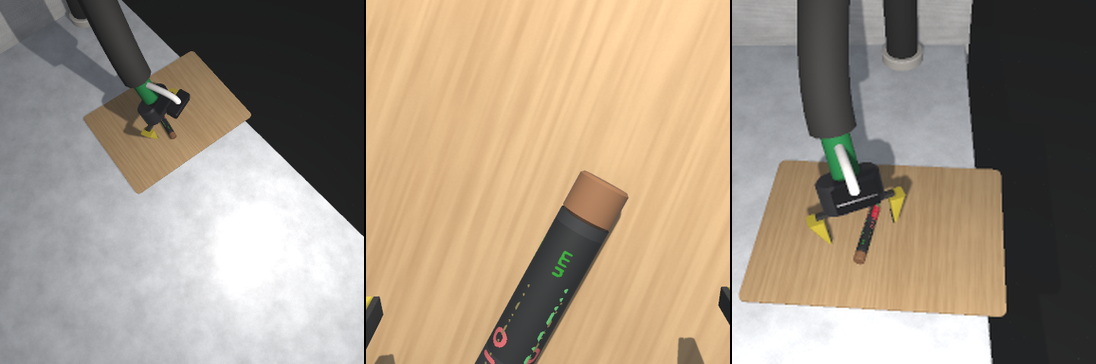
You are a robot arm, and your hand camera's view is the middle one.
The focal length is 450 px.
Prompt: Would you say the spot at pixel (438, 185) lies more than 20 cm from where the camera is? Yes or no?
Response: No

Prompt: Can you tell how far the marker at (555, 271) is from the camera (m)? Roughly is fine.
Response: 0.15 m, roughly.

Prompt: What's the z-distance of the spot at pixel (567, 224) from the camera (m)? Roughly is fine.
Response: 0.15 m.

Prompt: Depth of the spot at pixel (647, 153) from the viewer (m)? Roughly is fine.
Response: 0.16 m, roughly.

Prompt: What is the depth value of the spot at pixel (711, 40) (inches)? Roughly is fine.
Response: It's about 6 in away.

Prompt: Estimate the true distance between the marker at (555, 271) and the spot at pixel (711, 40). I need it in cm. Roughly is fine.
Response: About 10 cm.

